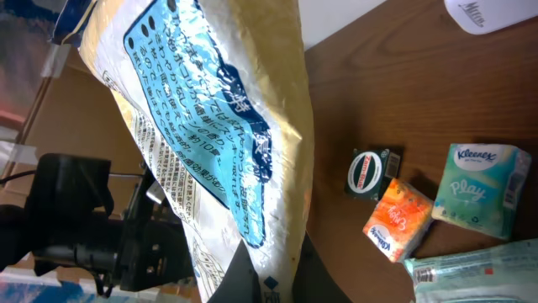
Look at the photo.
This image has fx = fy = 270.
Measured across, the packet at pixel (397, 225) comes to 5 centimeters.
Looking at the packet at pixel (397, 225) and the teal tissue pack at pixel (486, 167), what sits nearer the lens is the teal tissue pack.
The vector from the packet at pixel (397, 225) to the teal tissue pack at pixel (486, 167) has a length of 9 centimeters.
